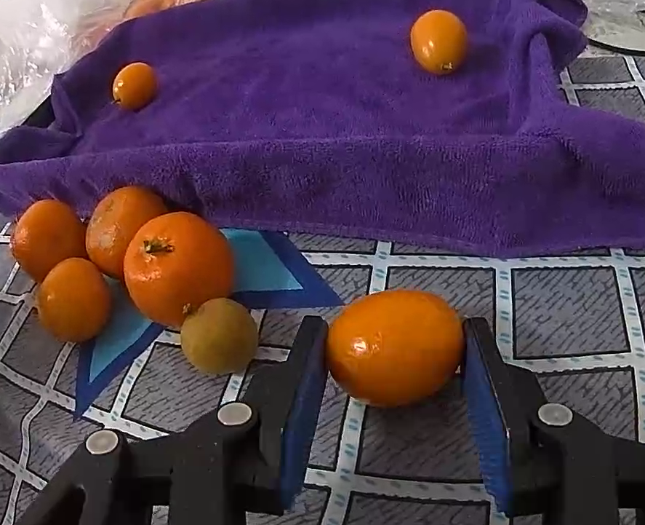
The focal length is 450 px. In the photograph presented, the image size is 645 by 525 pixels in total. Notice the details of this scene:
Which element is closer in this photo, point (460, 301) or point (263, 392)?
point (263, 392)

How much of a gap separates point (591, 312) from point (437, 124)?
0.108 m

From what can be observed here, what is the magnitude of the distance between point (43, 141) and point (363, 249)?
0.800 ft

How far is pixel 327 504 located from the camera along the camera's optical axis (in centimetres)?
11.0

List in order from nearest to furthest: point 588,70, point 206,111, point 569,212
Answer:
point 569,212 → point 588,70 → point 206,111

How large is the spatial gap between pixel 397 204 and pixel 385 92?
92 mm

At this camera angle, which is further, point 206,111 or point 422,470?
point 206,111

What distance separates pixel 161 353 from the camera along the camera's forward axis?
0.157m

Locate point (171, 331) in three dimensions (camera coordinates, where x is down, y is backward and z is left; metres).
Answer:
(0.027, -0.163, 0.058)

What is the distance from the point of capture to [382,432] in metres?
0.119

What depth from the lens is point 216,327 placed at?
5.35 inches

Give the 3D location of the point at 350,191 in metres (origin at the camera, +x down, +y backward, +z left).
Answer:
(-0.025, -0.153, -0.009)

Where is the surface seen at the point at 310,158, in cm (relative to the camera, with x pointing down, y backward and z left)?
(-3.5, -15.1, 0.5)

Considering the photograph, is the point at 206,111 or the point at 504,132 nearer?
the point at 504,132

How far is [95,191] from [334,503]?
0.172 m

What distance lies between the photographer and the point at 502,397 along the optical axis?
80mm

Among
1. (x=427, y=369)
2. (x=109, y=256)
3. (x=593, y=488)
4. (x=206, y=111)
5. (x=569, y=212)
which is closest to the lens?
(x=593, y=488)

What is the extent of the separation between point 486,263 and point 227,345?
0.293 ft

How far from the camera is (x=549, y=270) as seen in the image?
13.5 cm

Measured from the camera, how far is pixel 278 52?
0.278 metres

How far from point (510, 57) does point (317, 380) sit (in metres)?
0.168

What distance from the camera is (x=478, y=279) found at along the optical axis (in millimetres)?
142

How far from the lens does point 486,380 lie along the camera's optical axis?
0.283 feet
